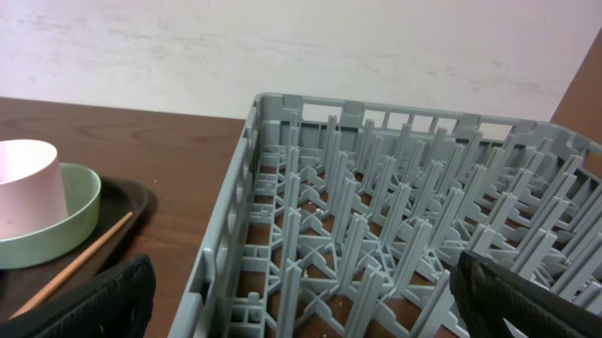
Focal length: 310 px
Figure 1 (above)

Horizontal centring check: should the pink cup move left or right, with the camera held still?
Right
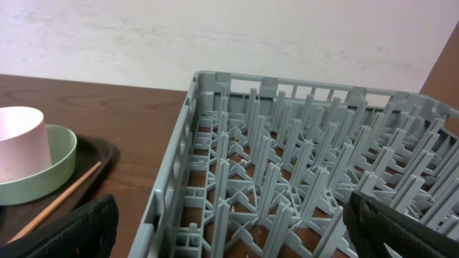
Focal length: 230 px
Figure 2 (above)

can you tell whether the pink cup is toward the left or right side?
Left
